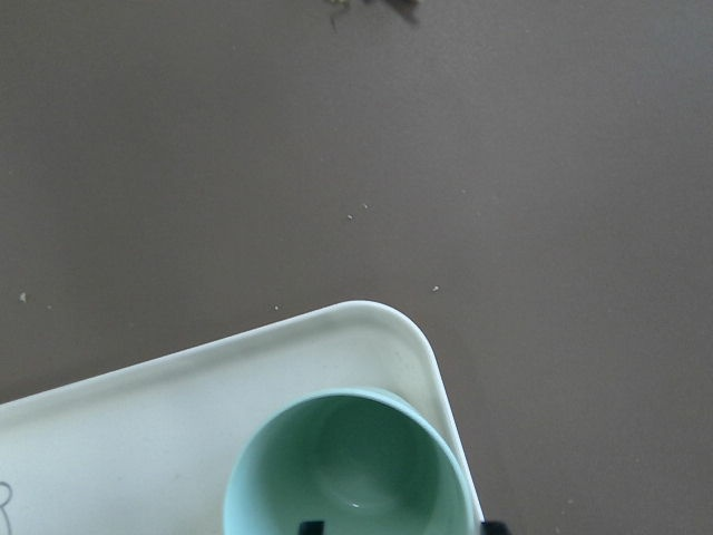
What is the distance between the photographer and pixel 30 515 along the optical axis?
0.250 meters

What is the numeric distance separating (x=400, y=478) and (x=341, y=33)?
0.703 feet

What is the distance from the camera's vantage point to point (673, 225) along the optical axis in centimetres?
23.2

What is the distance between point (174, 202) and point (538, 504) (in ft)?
0.728

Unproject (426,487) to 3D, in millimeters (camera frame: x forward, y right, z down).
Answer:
(228, 30, 98)

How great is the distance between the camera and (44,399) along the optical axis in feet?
0.826

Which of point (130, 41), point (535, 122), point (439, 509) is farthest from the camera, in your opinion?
point (130, 41)

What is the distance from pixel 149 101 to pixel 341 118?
0.328 feet

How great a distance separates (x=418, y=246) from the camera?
0.798ft

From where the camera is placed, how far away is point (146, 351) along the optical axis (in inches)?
9.93

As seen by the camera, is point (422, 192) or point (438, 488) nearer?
point (438, 488)

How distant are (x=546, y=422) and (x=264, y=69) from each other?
0.216m

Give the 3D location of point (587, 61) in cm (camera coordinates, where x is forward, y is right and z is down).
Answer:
(24.3, 10.8, -9.6)

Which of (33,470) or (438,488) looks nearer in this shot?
(438,488)

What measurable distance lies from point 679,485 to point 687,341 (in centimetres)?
6.2

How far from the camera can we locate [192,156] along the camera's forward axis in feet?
0.850

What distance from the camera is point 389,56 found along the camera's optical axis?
0.253 metres

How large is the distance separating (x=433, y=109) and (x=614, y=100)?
0.274ft

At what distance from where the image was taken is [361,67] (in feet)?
0.833

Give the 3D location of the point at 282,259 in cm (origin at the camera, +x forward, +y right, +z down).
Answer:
(24.9, -3.7, -0.3)

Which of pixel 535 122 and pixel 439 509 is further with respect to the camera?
pixel 535 122

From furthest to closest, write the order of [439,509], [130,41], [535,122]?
[130,41] > [535,122] > [439,509]

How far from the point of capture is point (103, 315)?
256mm
